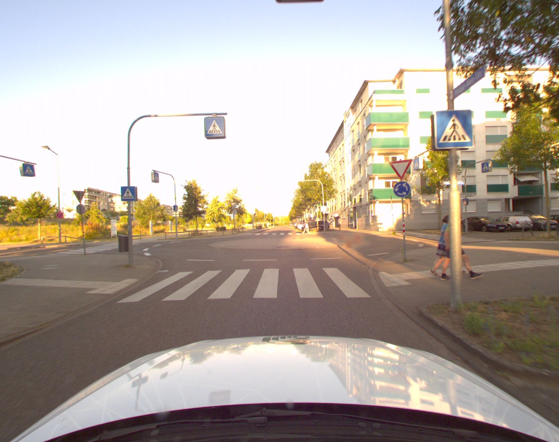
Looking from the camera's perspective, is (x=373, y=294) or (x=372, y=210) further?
(x=372, y=210)

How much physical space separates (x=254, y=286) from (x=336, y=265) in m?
4.52

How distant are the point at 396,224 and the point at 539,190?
55.7ft

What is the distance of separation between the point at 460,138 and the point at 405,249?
12.1m

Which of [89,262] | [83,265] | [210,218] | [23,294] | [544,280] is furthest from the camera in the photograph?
[210,218]

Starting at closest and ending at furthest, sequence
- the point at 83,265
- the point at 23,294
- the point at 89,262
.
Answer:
the point at 23,294
the point at 83,265
the point at 89,262

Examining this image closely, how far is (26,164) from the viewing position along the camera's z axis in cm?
2001

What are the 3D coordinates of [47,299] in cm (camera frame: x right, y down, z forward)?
(-520, 174, 658)

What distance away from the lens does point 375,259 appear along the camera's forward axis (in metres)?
11.6

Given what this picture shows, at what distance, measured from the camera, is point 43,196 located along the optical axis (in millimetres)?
31337

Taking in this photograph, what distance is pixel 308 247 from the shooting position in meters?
17.3

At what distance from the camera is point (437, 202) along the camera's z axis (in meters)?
33.2

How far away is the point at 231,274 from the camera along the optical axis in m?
9.43

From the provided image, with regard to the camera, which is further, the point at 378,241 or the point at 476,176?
the point at 476,176

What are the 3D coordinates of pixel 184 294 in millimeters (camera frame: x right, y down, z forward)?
(-2185, 1689, 6769)

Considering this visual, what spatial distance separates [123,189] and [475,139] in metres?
11.9

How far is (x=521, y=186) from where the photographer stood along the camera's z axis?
33.1m

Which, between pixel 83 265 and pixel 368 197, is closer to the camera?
pixel 83 265

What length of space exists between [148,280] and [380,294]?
692 centimetres

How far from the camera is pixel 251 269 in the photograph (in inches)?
395

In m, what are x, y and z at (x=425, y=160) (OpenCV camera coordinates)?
(16.59, -6.83, 33.24)

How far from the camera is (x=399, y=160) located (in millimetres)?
10439

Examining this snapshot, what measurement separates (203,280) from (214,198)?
46203 millimetres
